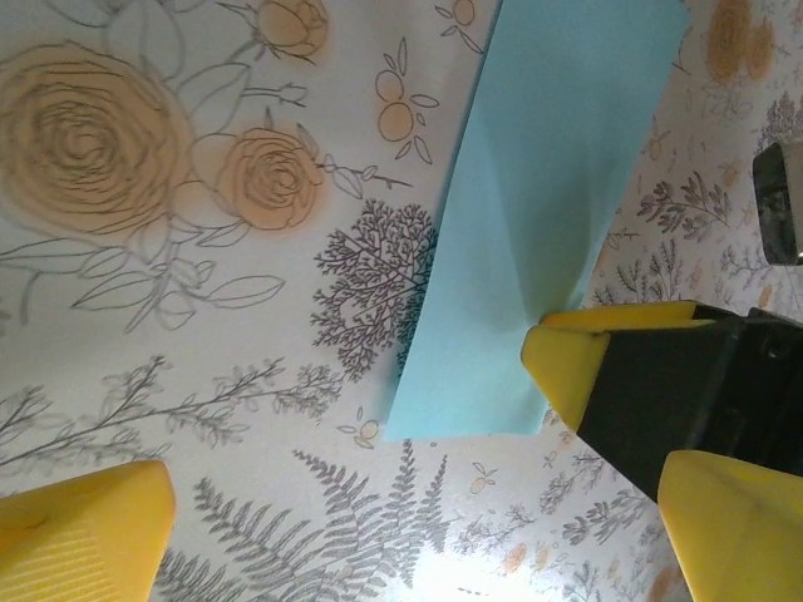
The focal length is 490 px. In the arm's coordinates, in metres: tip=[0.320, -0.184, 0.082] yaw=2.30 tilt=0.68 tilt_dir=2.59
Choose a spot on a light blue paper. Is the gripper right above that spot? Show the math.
Light blue paper: at (575, 69)
Spot straight below the gripper: (277, 372)
Offset right in the picture ≈ 0.124 m
Offset up in the picture ≈ 0.093 m
Picture right, in the arm's axes = (cos(yaw), sin(yaw)) = (cos(2.30), sin(2.30)) = (-0.666, 0.746)
Picture up, in the arm's axes = (-sin(yaw), cos(yaw)) = (-0.746, -0.666)
Move = offset right × picture right + offset up × picture up = 0.124 × (-0.666, 0.746) + 0.093 × (-0.746, -0.666) = (-0.152, 0.031) m
Target = tip + move = (0.320, -0.184) + (-0.152, 0.031) = (0.168, -0.153) m
Distance to move = √((-0.152)² + 0.031²) = 0.155 m
Lined up (within 0.02 m)? 0.155 ≥ 0.02, so no
